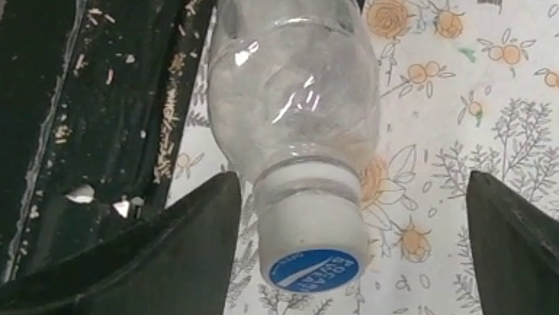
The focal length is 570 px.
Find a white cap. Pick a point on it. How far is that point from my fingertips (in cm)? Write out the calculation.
Where the fingertips would meet: pixel (353, 185), depth ≈ 14.9 cm
White cap: pixel (311, 232), depth ≈ 14.6 cm
Ahead = object depth − fingertip depth = 14.6 − 14.9 = -0.3 cm
Right of the fingertips ≈ -1.1 cm
Down from the fingertips ≈ 1.2 cm
Straight-line distance = √(ahead² + right² + down²) = √((-0.3)² + (-1.1)² + 1.2²) = 1.7 cm
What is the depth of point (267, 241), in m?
0.150
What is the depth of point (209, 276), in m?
0.119
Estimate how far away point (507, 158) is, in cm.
34.6
